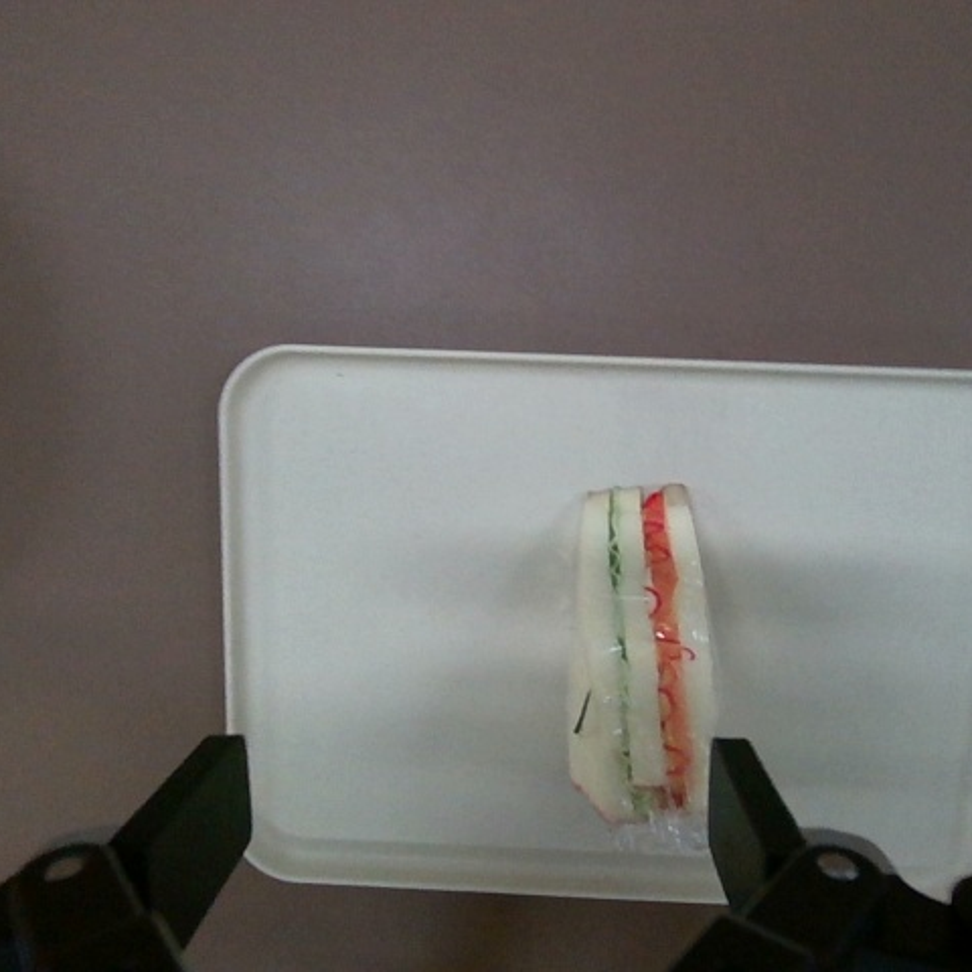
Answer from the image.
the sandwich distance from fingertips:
15.7 centimeters
